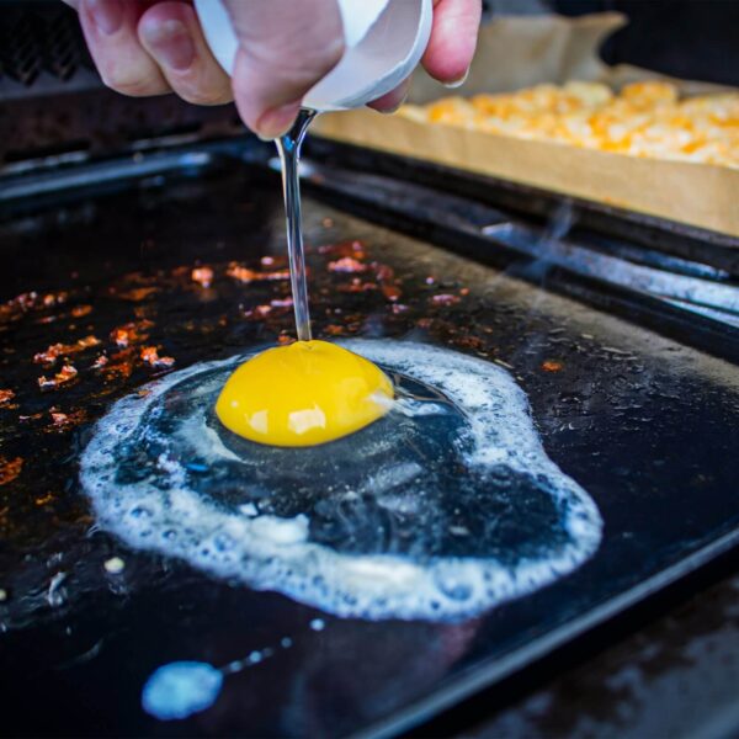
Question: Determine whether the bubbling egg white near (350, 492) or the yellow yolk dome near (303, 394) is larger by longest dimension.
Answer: The bubbling egg white

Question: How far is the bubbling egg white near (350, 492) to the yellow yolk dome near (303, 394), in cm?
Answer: Approximately 3 cm

